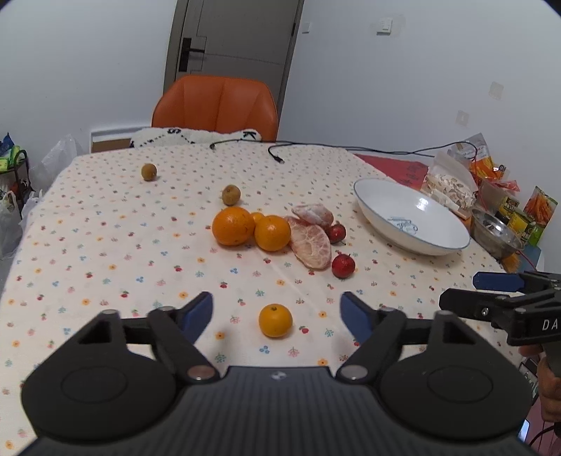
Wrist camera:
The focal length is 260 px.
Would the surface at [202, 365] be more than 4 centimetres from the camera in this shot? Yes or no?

yes

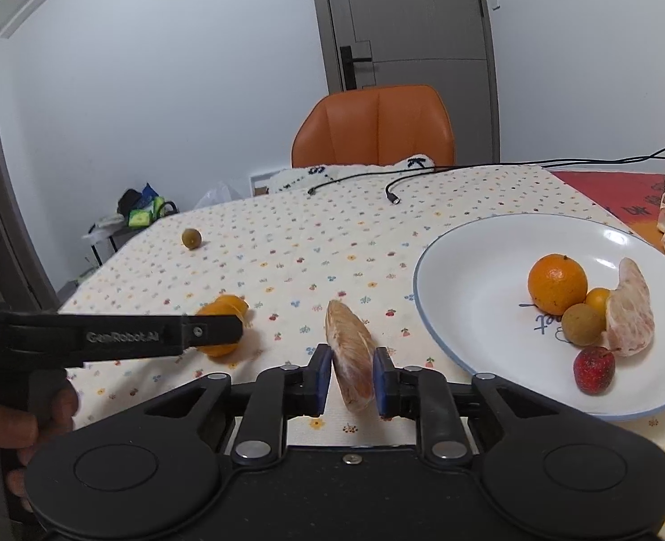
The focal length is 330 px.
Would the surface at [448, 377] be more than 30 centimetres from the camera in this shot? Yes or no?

no

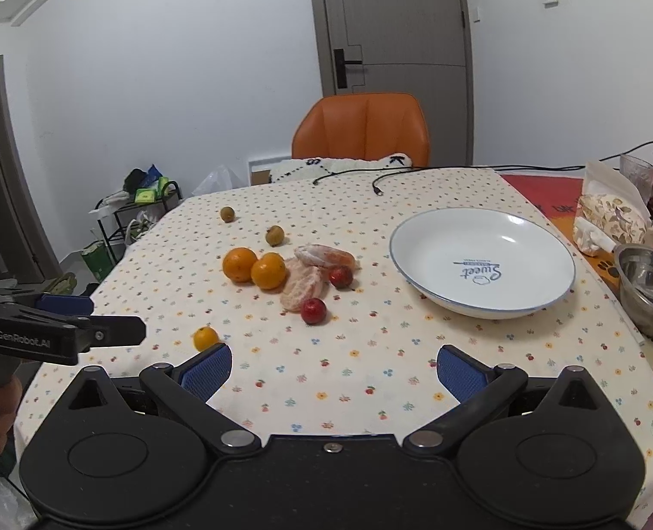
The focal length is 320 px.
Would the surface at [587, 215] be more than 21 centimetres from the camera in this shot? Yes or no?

yes

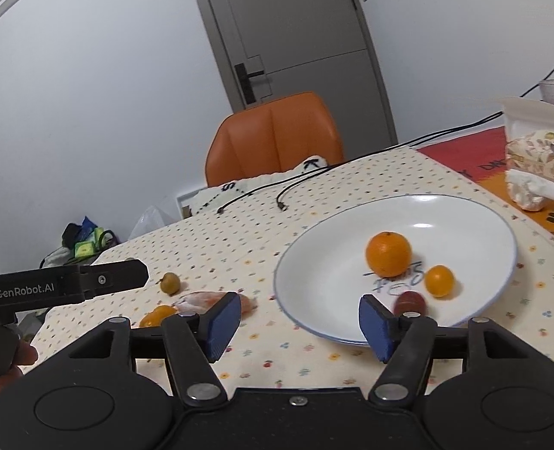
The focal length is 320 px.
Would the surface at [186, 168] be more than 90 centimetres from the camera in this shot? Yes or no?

yes

